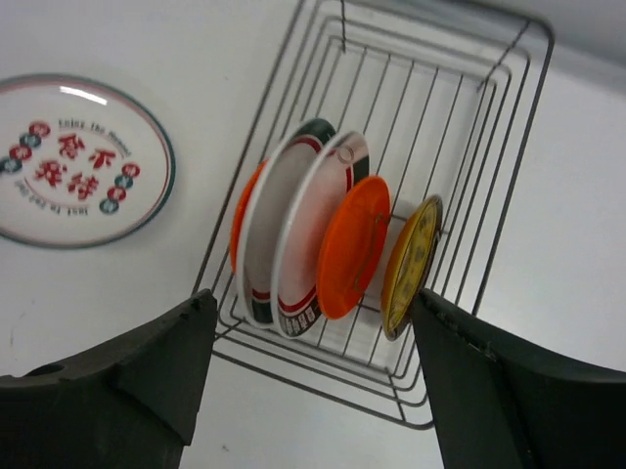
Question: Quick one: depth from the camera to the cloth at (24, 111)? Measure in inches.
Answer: I don't see the cloth anywhere in the frame.

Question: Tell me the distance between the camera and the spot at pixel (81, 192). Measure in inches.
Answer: 18.7 in from the camera.

